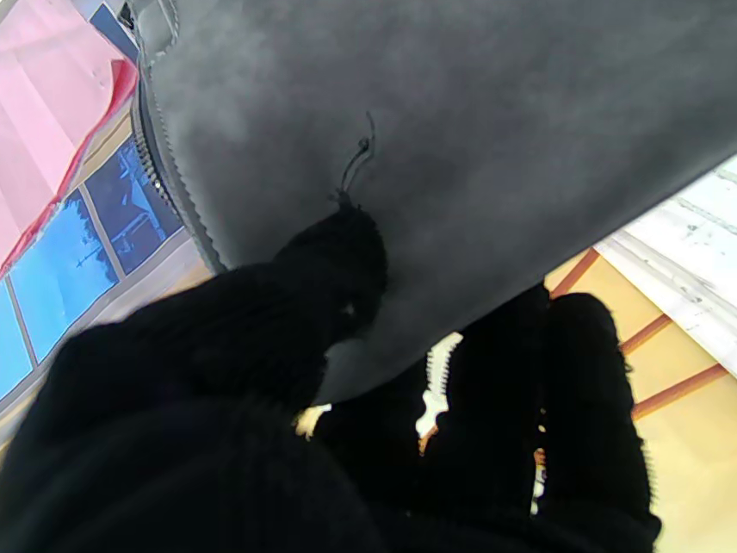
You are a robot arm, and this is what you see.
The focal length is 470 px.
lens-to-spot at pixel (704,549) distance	429 millimeters
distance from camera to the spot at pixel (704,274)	353 millimeters
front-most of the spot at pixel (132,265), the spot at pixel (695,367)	The spot at pixel (695,367)
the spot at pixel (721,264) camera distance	322 millimeters
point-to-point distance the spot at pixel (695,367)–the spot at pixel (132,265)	683 millimeters
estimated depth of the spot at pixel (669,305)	462 millimeters
